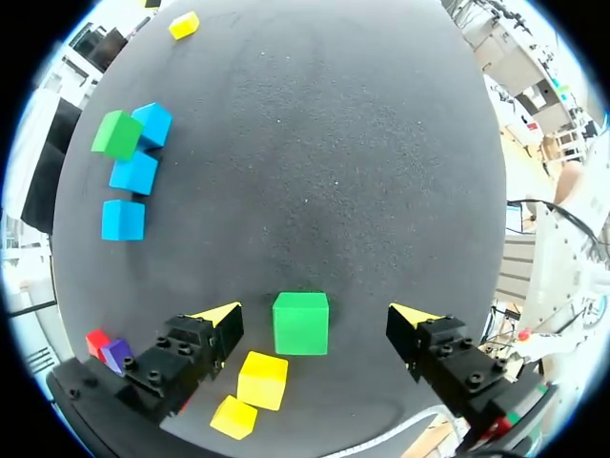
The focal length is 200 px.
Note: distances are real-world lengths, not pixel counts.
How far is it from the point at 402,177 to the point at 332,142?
0.185 ft

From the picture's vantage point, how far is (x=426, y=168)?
13.2 cm

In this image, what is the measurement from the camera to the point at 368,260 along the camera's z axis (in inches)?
5.10

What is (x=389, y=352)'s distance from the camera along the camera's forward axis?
0.129m

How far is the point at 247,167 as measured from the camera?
12.7cm

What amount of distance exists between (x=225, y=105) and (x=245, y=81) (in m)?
0.029

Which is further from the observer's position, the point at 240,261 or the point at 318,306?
the point at 240,261

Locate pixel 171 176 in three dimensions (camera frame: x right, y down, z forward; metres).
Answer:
(-0.113, -0.045, 0.125)

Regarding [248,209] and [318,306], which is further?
[248,209]

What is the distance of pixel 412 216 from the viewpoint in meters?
0.131

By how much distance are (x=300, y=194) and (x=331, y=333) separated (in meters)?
0.097

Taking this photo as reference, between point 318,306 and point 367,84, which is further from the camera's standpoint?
point 367,84

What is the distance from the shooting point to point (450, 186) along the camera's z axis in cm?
13.3

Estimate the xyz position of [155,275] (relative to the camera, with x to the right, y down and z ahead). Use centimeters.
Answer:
(-12.9, 3.4, 12.3)

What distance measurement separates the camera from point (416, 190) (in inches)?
5.18

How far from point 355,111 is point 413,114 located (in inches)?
2.07

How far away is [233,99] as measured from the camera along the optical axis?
127 millimetres

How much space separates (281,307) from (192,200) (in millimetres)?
99

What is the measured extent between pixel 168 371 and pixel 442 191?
19.0 cm

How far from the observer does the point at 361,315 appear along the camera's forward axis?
129 mm

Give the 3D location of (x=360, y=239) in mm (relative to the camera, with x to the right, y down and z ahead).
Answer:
(31, 4, 129)
